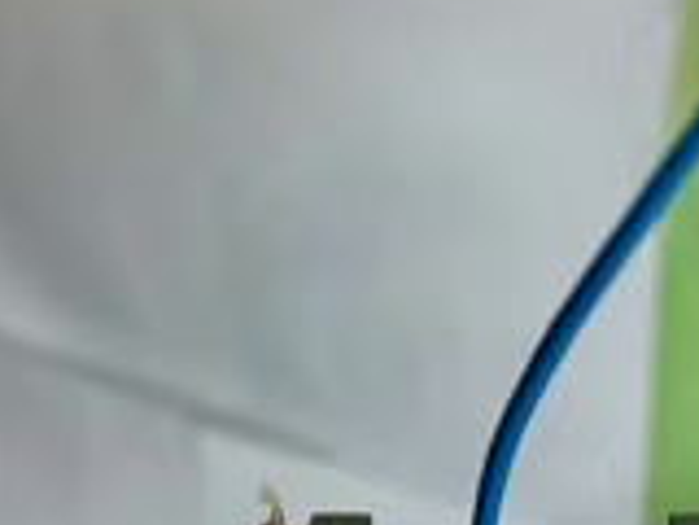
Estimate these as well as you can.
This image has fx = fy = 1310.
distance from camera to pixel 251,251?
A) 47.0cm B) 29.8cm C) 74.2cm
A
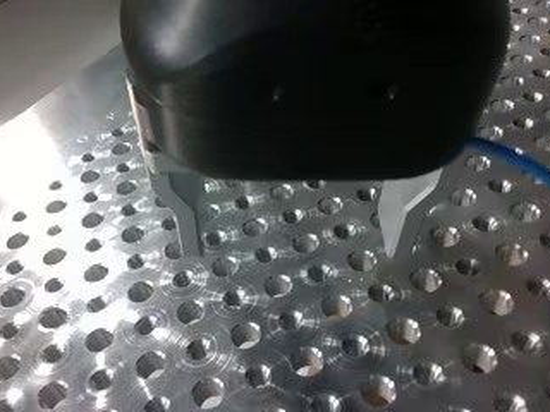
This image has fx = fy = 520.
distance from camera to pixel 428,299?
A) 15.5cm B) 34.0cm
A
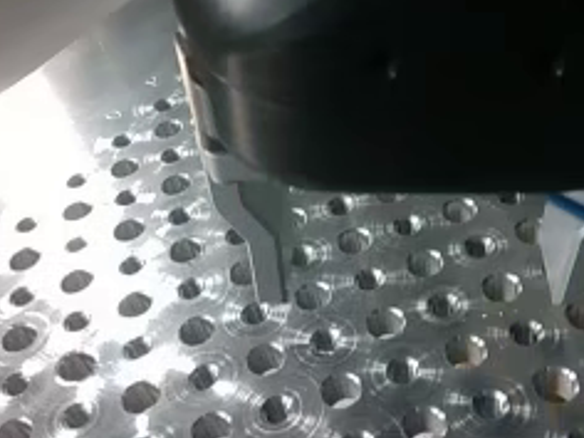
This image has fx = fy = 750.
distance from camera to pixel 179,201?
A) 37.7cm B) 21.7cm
B
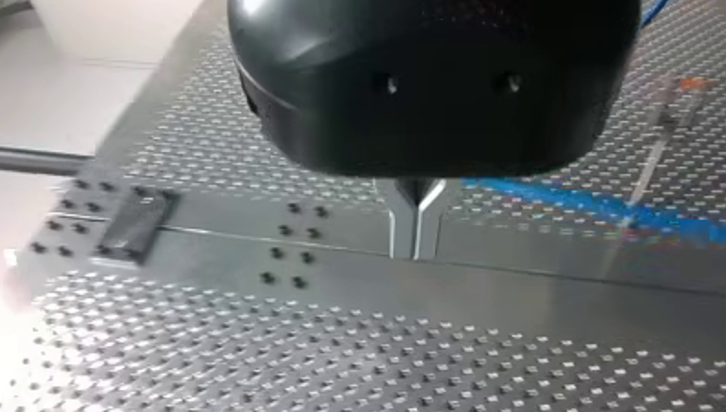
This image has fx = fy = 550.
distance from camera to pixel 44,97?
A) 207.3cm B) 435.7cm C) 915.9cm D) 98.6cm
A
